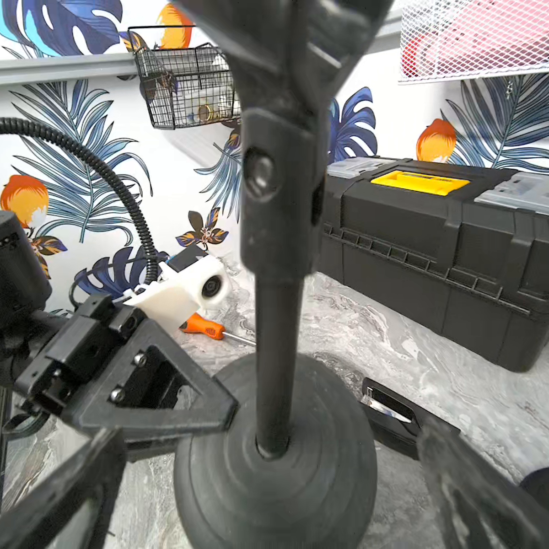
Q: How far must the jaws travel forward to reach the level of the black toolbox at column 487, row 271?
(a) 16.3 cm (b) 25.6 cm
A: b
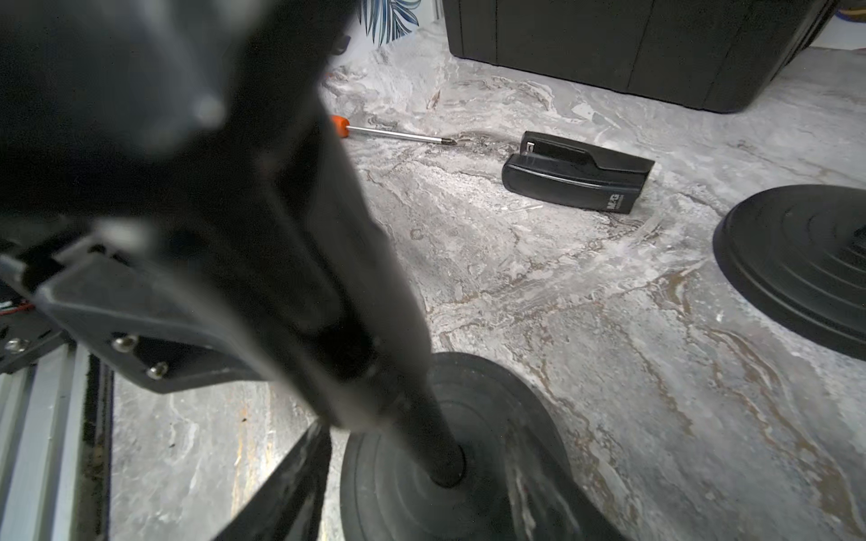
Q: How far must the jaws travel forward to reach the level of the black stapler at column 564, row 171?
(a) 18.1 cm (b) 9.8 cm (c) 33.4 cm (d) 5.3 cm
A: a
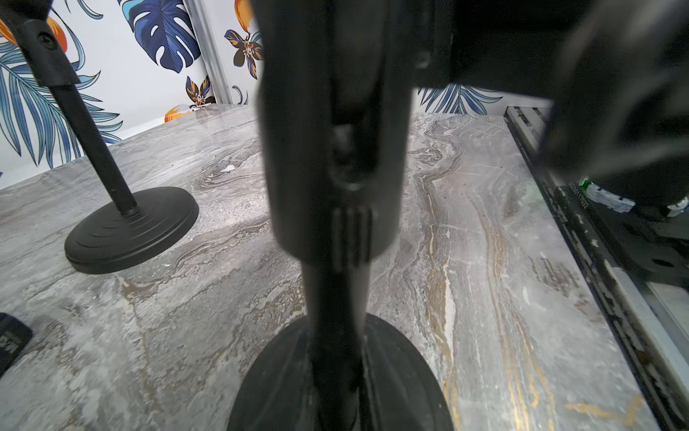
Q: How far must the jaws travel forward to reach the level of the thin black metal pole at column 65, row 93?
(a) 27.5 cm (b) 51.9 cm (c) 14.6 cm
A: c
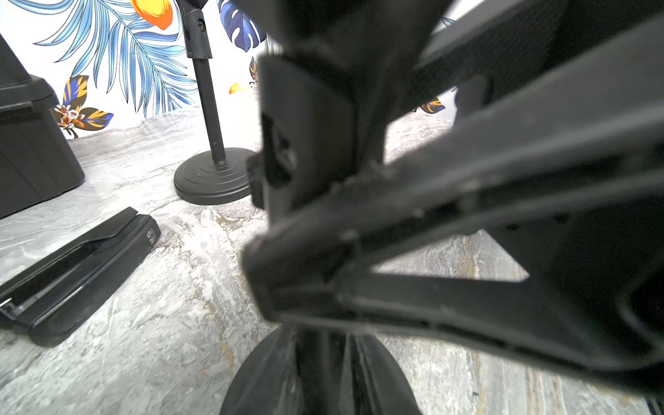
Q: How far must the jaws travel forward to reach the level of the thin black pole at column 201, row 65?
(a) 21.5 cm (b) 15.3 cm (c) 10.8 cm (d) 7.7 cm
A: a
